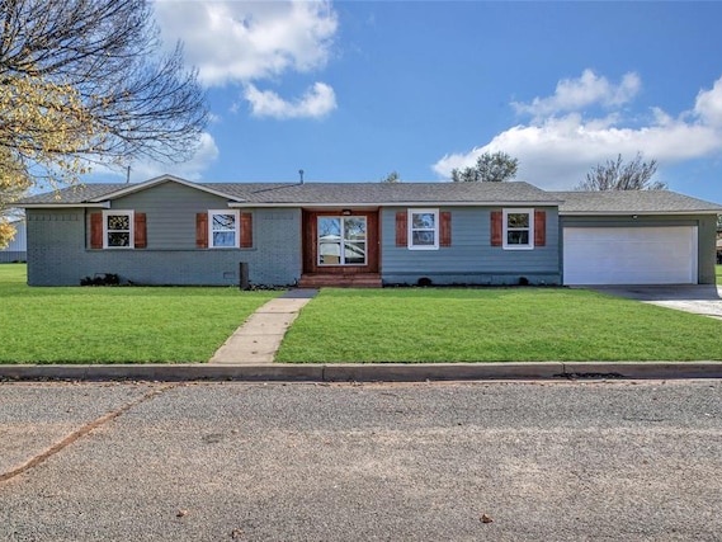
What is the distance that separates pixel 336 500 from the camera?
3052mm

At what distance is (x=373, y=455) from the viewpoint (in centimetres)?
377

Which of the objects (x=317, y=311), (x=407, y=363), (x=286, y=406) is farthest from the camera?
(x=317, y=311)

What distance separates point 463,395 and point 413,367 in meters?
1.04

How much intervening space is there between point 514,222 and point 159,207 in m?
12.4

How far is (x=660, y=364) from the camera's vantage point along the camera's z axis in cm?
636

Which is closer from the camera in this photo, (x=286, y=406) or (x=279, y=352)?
(x=286, y=406)

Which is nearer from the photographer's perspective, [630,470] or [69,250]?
[630,470]

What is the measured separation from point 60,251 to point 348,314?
505 inches

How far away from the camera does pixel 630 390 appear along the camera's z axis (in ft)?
18.2

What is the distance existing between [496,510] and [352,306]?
770 cm

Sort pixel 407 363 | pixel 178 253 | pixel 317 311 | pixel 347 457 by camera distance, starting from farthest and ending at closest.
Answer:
pixel 178 253 → pixel 317 311 → pixel 407 363 → pixel 347 457

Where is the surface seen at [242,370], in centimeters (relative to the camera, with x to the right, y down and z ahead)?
(-153, 128, 642)

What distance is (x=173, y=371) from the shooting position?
6.38m

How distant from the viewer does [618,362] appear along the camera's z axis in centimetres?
643

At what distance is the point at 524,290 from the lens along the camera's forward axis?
1493cm

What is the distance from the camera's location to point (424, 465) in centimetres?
358

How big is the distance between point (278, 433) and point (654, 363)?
504 centimetres

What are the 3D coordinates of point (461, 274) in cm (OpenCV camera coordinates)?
(349, 13, 1702)

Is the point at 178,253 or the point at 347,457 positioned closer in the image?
the point at 347,457

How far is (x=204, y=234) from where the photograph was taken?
17.1m

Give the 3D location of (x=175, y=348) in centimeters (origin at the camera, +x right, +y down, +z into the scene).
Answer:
(-267, 112, 716)

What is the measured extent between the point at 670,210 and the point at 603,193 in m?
3.66
